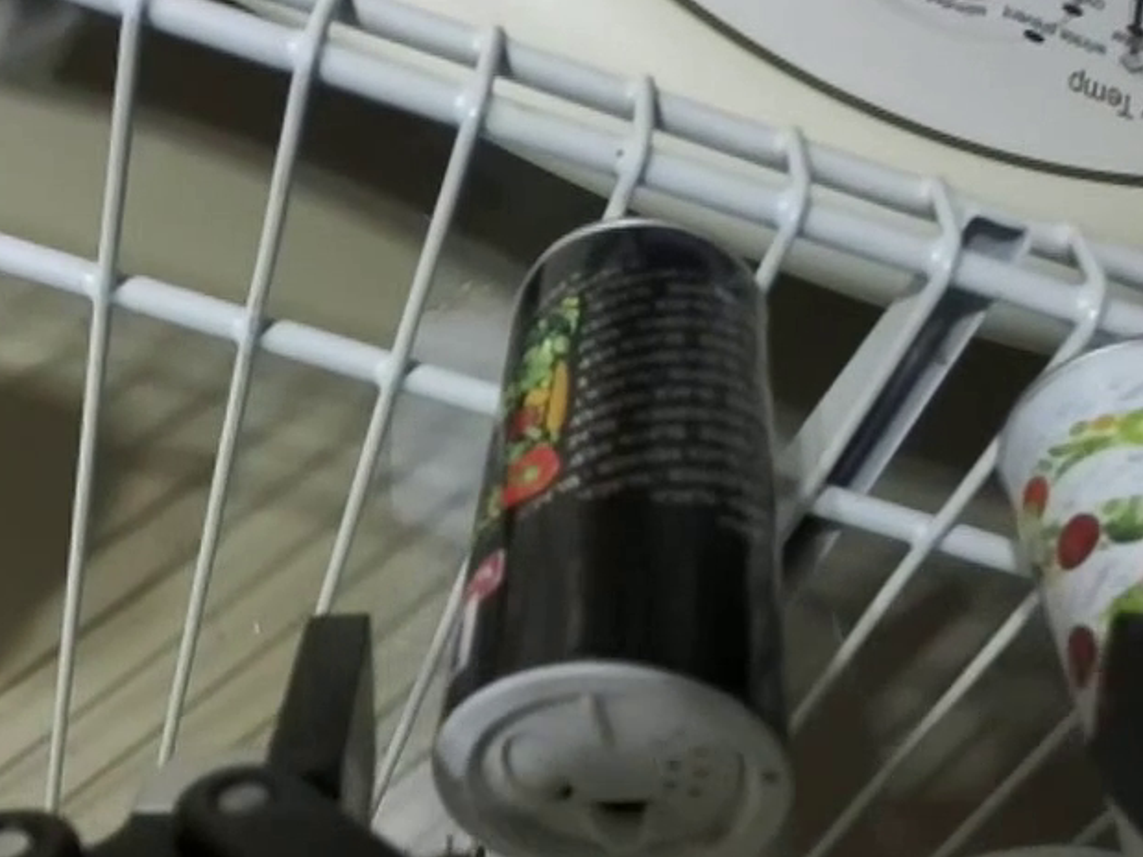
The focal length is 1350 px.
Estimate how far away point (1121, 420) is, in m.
0.20
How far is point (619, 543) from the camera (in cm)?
15.5
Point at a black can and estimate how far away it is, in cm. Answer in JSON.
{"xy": [628, 516], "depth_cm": 15.7}
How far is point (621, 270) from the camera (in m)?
0.19
